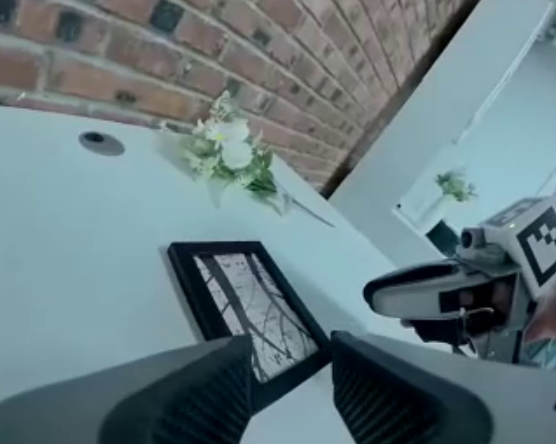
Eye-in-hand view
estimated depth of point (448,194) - 992 mm
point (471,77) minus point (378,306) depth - 564 mm
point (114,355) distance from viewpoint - 147 mm
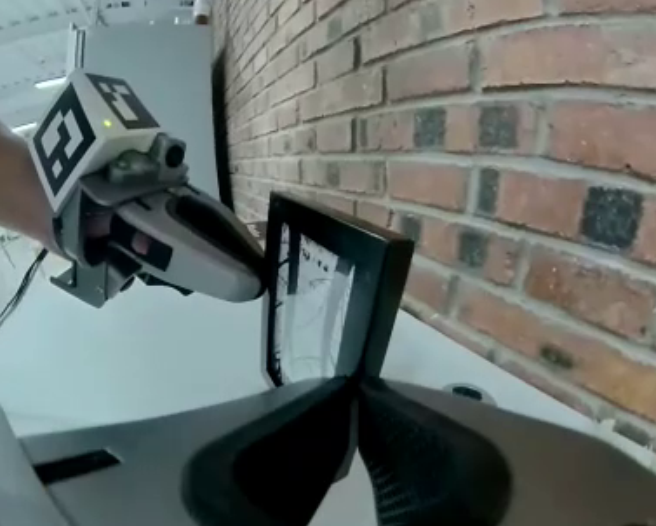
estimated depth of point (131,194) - 152 mm
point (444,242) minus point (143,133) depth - 104 mm
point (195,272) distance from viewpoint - 162 mm
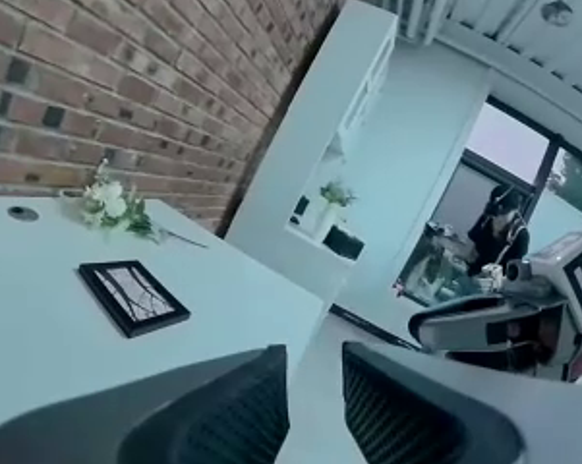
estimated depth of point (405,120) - 2325 mm
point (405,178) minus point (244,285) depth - 1712 mm
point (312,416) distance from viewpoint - 1378 mm
